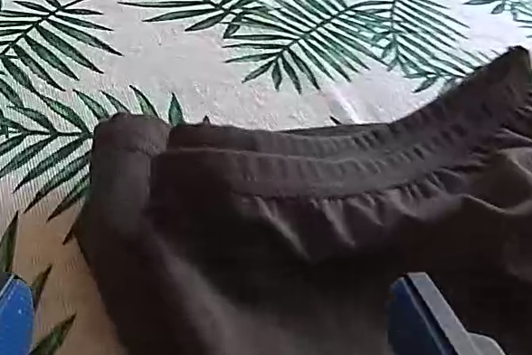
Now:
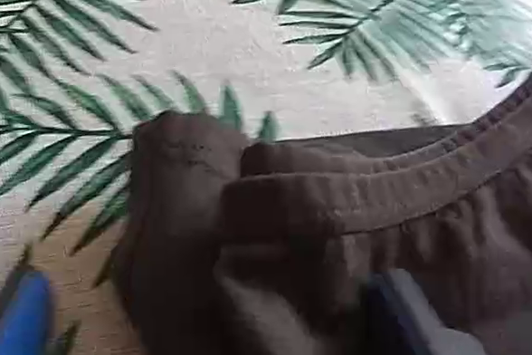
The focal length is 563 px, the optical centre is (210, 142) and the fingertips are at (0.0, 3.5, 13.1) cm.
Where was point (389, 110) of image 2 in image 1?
[309, 112]
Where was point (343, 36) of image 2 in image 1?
[277, 54]
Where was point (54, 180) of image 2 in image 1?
[37, 169]
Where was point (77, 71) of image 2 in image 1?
[57, 88]
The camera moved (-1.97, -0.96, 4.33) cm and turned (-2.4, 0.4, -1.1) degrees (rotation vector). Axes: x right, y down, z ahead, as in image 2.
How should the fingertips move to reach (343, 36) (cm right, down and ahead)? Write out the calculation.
In image 1: (277, 54)
Lens distortion: small
Corrected for the turn = (277, 54) rotated by (2.4, -0.4, 1.1) degrees = (275, 31)
Disparity in x = 275 - 343 = -68 px
Pixels from centre = 275 - 210 = 65 px
Depth = (focal length * move right - pixels from centre * move ahead) / disparity = (563 * (-1.97) - 65 * 4.33) / (-68) = (-1109.11 - 281.45) / (-68) = -1390.56 / (-68) = 20.4 cm
Right of the camera ~ 5.0 cm
Down from the camera ~ -4.0 cm
Offset = (right, down, depth) - fingertips = (5.0, -4.0, 20.4) - (0.0, 3.5, 13.1) = (5.0, -7.5, 7.3) cm
Between the fingers? no
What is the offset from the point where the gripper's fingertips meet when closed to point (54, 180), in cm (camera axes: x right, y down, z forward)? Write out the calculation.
In image 1: (37, 169)
Lens distortion: small
Corrected for the turn = (37, 169) rotated by (2.4, -0.4, 1.1) degrees = (33, 142)
Disparity in y = 142 - 180 = -38 px
Pixels from centre = 142 - 142 = 0 px
Depth = (focal length * move down - pixels from centre * move ahead) / disparity = (563 * (-0.96) - 0 * 4.33) / (-38) = (-540.48 - 0) / (-38) = -540.48 / (-38) = 14.2 cm
Right of the camera = (x - centre x) * depth / focal length = (54 - 210) * 14.2 / 563 = -3.9 cm
Down from the camera = (y - centre y) * depth / focal length = (180 - 142) * 14.2 / 563 = 1.0 cm
Offset = (right, down, depth) - fingertips = (-3.9, 1.0, 14.2) - (0.0, 3.5, 13.1) = (-3.9, -2.5, 1.1) cm
Between the fingers? no
